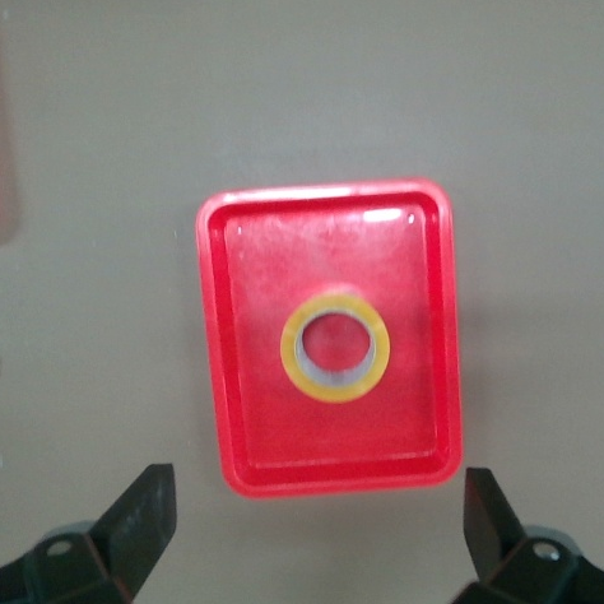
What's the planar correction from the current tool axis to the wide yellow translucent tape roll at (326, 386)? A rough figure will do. The gripper should go 2 cm to the left and 7 cm down.
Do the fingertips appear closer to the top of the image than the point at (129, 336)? No.
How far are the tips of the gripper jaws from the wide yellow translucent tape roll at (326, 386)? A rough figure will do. It measures 35 cm.
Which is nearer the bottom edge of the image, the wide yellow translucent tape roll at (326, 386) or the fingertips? The fingertips are closer to the bottom edge than the wide yellow translucent tape roll at (326, 386).
